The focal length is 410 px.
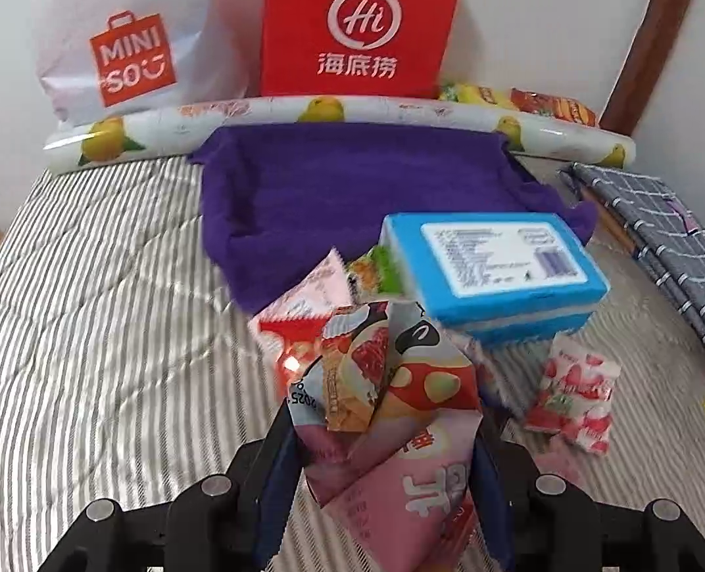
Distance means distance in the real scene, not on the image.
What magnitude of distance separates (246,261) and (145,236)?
0.418ft

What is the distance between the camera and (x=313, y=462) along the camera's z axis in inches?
3.84

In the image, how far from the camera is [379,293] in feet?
0.764

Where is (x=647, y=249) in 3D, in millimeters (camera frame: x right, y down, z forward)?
(338, -48, 374)

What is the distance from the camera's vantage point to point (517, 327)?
0.259 metres

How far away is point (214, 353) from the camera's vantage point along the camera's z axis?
0.816 feet

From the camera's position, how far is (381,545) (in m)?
0.085

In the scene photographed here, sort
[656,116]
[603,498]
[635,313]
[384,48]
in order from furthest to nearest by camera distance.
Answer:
[656,116] > [384,48] > [635,313] > [603,498]

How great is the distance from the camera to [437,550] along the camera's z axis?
0.277 feet

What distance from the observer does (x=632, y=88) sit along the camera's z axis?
59.4 cm

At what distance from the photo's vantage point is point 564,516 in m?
0.059

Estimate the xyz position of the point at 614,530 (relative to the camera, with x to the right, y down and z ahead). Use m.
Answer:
(0.051, 0.048, 0.056)

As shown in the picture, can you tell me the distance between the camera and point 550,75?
0.603 meters

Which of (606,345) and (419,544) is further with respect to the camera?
(606,345)

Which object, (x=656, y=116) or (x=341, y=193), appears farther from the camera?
(x=656, y=116)

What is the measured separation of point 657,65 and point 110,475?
0.978 meters

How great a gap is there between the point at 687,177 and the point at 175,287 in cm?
82.9

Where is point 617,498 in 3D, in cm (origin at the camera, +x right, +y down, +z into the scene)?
(17.4, 14.0, 19.7)

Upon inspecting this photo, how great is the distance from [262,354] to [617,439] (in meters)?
0.256

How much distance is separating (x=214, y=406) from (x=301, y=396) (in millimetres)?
144

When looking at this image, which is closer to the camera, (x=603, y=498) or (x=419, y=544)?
(x=419, y=544)

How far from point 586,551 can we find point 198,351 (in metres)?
0.244

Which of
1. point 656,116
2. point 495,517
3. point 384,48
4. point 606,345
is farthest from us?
point 656,116
